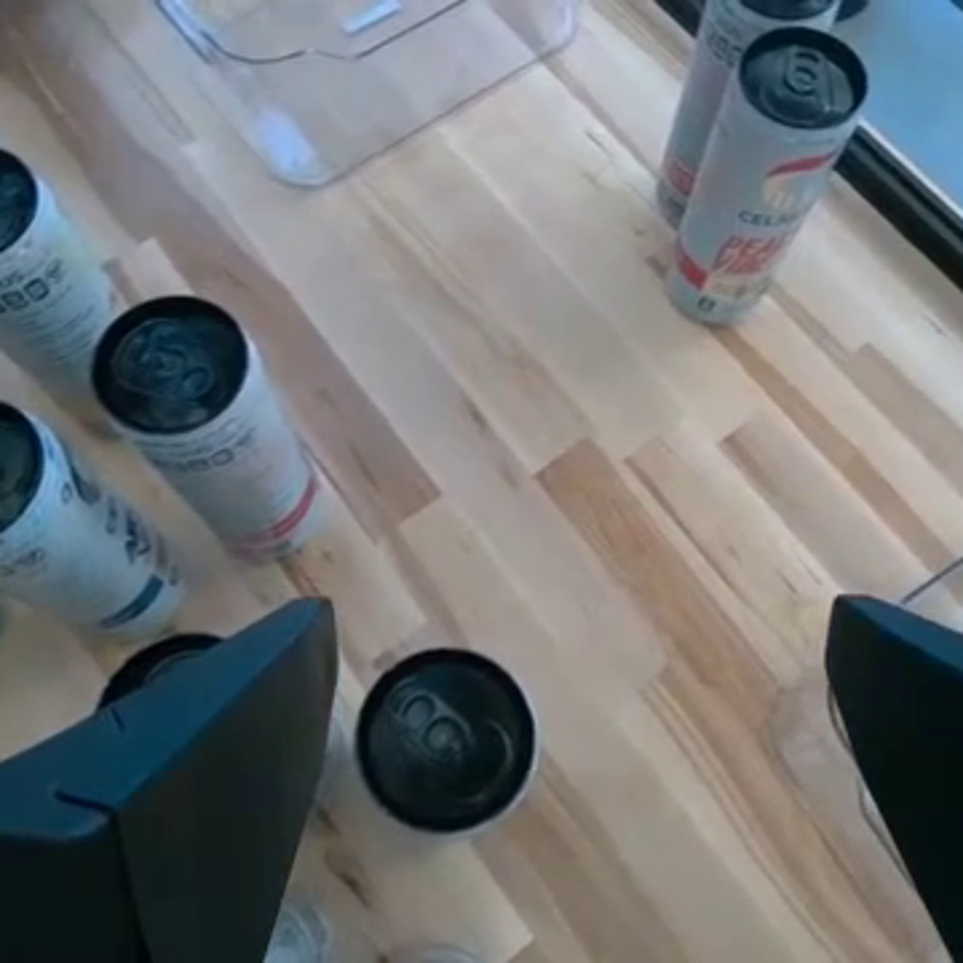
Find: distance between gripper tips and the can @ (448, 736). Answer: 0.170 m.
